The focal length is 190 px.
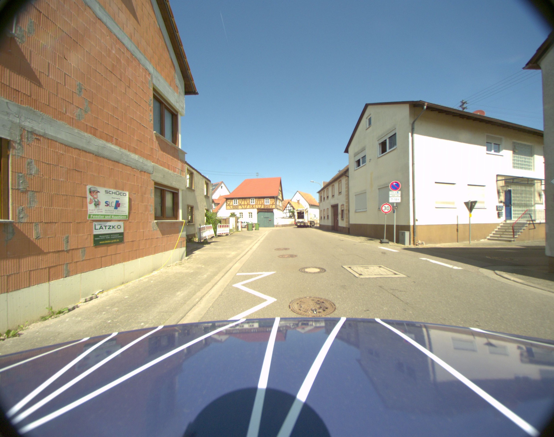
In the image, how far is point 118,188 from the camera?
4703mm

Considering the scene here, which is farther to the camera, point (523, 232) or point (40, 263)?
point (523, 232)

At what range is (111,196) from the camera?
4500mm

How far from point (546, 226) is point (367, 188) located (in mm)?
10347

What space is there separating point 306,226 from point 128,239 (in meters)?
31.8

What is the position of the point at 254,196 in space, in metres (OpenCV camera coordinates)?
(-4.99, -5.16, 40.86)

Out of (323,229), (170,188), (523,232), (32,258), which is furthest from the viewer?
(323,229)

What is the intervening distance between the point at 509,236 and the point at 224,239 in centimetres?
1958

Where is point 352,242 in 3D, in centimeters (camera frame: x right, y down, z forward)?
(512, 150, 1341)

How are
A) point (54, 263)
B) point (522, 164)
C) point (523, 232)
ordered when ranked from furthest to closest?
point (522, 164)
point (523, 232)
point (54, 263)

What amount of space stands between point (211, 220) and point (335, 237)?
443 inches

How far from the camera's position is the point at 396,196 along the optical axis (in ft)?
37.8

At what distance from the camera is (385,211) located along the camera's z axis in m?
11.7

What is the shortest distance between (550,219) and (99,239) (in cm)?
1125

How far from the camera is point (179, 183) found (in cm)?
738

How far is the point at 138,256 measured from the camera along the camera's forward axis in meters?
5.33

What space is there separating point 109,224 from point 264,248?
785 centimetres

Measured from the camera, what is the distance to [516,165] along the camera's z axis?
14.6 meters

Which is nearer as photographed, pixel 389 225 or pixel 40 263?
pixel 40 263

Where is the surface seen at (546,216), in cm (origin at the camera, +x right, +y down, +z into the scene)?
(731, -13, 529)

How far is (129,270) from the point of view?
16.4 ft

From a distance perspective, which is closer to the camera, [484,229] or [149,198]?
[149,198]

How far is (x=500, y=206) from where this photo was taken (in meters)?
13.6
